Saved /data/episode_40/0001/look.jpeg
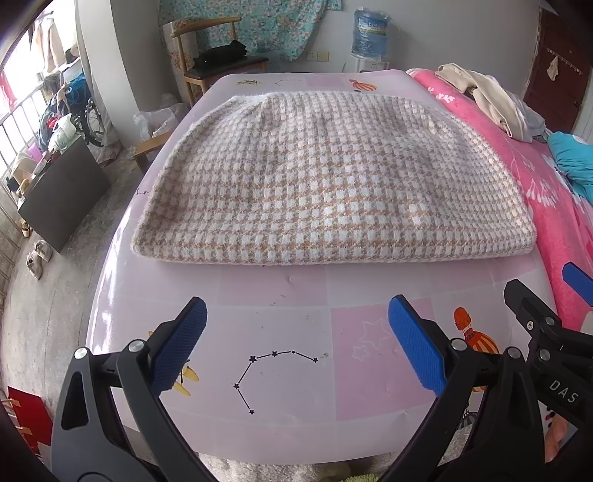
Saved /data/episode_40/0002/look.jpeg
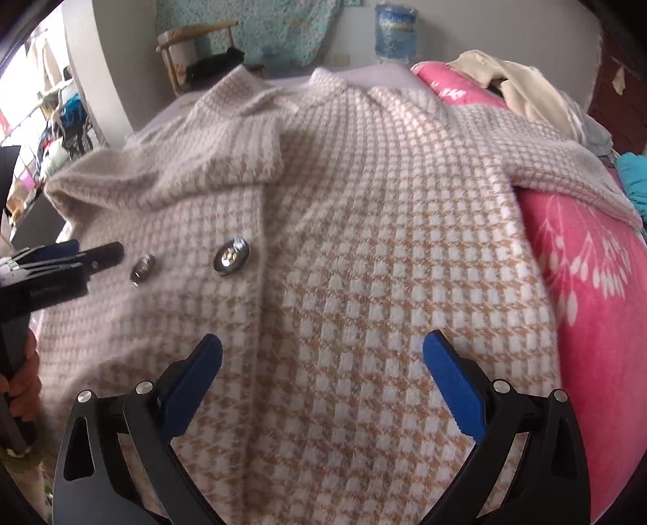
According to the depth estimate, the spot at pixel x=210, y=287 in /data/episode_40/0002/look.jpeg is 135 mm from the camera.
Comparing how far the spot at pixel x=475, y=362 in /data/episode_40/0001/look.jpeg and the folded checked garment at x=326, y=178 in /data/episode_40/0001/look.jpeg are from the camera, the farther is the folded checked garment at x=326, y=178 in /data/episode_40/0001/look.jpeg.
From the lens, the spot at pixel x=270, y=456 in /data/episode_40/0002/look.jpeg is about 91 mm away.
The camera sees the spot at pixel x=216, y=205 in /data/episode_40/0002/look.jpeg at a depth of 175 mm.
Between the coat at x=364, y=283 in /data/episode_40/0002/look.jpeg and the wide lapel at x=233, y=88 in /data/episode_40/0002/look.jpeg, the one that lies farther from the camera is the wide lapel.
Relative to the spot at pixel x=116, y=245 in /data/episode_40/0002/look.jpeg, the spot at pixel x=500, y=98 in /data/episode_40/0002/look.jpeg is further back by 140 mm.
